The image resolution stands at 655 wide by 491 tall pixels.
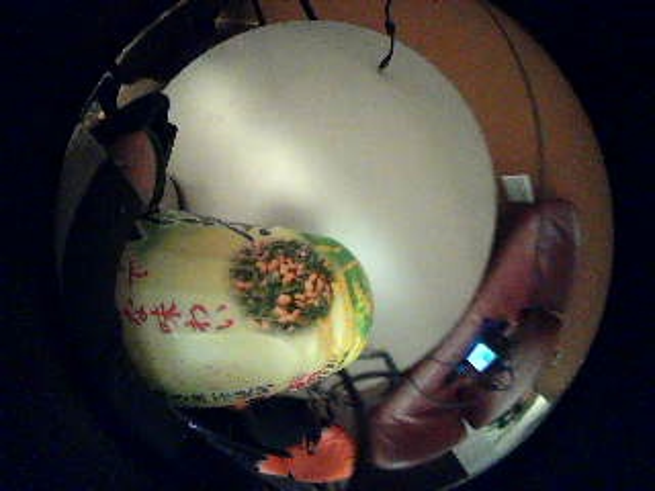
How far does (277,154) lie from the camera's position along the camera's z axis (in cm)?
17.3

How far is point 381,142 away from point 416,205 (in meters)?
0.105

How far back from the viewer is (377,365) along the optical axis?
25.7 centimetres

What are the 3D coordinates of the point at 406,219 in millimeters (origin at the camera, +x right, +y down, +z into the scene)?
(109, -24, 214)

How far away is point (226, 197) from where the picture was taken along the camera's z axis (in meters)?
0.178

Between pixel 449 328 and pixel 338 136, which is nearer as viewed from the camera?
pixel 338 136

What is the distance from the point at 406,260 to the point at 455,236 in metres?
0.109

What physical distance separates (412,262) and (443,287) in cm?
9.7

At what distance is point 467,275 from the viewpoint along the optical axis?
24.3 cm

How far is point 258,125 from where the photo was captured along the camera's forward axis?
15.7 centimetres

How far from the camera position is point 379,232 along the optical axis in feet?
0.698

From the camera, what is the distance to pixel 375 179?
197 millimetres

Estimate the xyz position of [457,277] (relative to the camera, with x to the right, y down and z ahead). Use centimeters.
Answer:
(24.2, 7.9, 24.0)

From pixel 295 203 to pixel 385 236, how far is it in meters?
0.132

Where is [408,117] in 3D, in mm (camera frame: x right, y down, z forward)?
(116, -182, 182)

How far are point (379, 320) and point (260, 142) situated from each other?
32.1 cm

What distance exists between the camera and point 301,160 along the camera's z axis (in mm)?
180

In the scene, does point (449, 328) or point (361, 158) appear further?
point (449, 328)

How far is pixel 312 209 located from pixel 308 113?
0.423 ft

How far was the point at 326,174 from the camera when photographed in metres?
0.188
